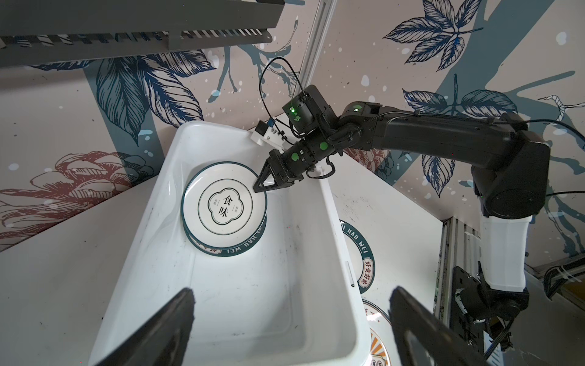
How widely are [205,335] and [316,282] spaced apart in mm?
205

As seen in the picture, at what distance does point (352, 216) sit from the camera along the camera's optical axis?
1.989 feet

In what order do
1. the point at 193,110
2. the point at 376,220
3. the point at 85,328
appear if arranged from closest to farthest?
1. the point at 85,328
2. the point at 193,110
3. the point at 376,220

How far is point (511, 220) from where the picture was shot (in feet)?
1.049

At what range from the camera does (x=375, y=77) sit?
67.7cm

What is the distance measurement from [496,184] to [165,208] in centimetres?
50.6

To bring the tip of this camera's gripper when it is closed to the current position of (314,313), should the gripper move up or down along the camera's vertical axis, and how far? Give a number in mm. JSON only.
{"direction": "down", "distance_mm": 182}

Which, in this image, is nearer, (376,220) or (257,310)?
(257,310)

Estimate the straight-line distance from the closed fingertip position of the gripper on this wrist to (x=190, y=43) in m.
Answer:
0.302

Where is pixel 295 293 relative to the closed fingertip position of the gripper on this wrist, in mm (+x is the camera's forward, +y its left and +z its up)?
(329, -9, -169)

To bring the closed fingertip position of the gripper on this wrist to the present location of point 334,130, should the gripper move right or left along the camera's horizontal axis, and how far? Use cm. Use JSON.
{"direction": "right", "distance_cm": 7.7}

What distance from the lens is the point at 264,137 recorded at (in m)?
0.449

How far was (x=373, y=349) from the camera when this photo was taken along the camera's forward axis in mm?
399

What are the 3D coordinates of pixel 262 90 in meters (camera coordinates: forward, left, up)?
(0.698, 0.098, 0.278)

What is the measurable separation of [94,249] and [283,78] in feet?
2.238

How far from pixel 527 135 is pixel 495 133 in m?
0.032

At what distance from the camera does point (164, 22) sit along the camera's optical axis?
0.724 ft

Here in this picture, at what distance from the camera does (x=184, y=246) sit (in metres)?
0.417

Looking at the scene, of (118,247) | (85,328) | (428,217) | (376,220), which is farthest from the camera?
(428,217)

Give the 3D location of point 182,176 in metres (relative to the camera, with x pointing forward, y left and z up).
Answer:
(0.450, 0.237, 0.005)

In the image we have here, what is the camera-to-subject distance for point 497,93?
524 mm

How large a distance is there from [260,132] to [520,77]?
0.627 m

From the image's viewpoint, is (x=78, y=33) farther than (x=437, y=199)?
No

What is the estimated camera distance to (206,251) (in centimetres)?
41.9

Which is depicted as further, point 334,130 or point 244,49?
point 244,49

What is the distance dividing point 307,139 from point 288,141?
0.083 m

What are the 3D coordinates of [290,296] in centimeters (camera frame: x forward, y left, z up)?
(41.8, 0.0, -22.3)
